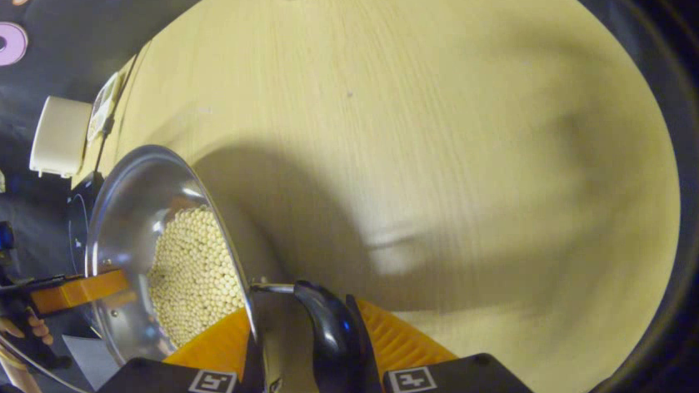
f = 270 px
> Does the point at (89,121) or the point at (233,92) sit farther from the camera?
The point at (89,121)
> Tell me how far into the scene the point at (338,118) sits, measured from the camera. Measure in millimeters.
About 185 mm
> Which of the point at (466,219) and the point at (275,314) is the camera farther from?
The point at (466,219)
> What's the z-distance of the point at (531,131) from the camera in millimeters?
About 138 mm
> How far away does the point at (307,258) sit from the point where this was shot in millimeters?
About 185 mm
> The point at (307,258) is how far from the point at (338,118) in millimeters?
About 116 mm
